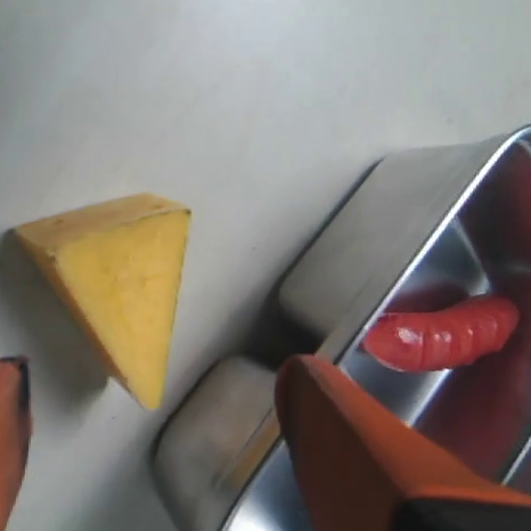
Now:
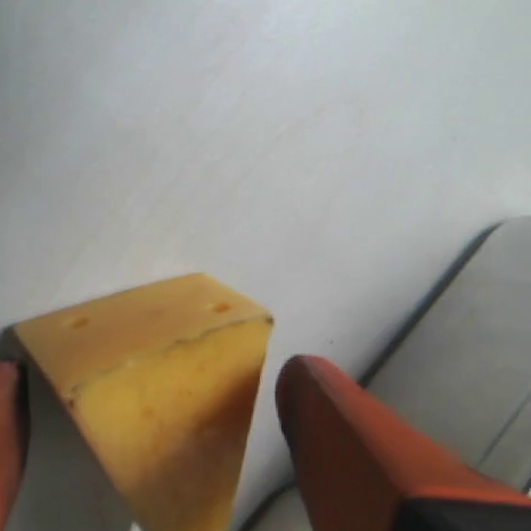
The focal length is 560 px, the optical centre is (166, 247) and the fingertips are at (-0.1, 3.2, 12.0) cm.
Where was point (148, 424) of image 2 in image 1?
[106, 277]
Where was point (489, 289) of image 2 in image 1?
[376, 204]
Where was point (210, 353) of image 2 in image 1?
[145, 232]
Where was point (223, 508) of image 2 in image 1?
[165, 346]
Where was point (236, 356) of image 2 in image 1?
[164, 235]
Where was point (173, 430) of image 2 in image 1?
[124, 282]
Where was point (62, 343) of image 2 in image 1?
[45, 231]
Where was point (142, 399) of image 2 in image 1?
[101, 259]
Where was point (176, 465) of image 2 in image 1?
[128, 309]
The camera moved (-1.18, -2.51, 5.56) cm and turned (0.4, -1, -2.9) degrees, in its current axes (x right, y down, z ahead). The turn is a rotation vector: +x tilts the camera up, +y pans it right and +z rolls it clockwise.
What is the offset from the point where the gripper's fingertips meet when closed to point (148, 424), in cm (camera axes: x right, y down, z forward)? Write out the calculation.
Same point in image 1: (106, 277)
Lens distortion: small
With the camera's turn undone = (106, 277) rotated by (-0.4, 1, 2.9) degrees = (114, 278)
Disparity in y = 278 - 424 = -146 px
Pixels from centre = 278 - 247 = 31 px
Depth = (focal length × move down - pixels from centre × move ahead) / disparity = (560 × (-2.51) - 31 × 5.56) / (-146) = (-1405.6 - 172.36) / (-146) = -1577.96 / (-146) = 10.8 cm
Right of the camera = (x - centre x) × depth / focal length = (148 - 166) × 10.8 / 560 = -0.3 cm
Down from the camera = (y - centre y) × depth / focal length = (424 - 247) × 10.8 / 560 = 3.4 cm
From the fingertips = (right, down, depth) - fingertips = (-0.3, 3.4, 10.8) - (-0.1, 3.2, 12.0) = (-0.2, 0.2, -1.2) cm
Between the fingers? yes
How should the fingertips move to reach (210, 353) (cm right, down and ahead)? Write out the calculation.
Same point in image 1: (145, 232)
Lens distortion: small
With the camera's turn undone = (145, 232) rotated by (-0.4, 1, 2.9) degrees = (155, 235)
Disparity in y = 235 - 353 = -118 px
Pixels from centre = 235 - 247 = -12 px
Depth = (focal length × move down - pixels from centre × move ahead) / disparity = (560 × (-2.51) - (-12) × 5.56) / (-118) = (-1405.6 - (-66.72)) / (-118) = -1338.88 / (-118) = 11.3 cm
Right of the camera = (x - centre x) × depth / focal length = (210 - 166) × 11.3 / 560 = 0.9 cm
Down from the camera = (y - centre y) × depth / focal length = (353 - 247) × 11.3 / 560 = 2.1 cm
From the fingertips = (right, down, depth) - fingertips = (0.9, 2.1, 11.3) - (-0.1, 3.2, 12.0) = (1.0, -1.1, -0.7) cm
Between the fingers? maybe
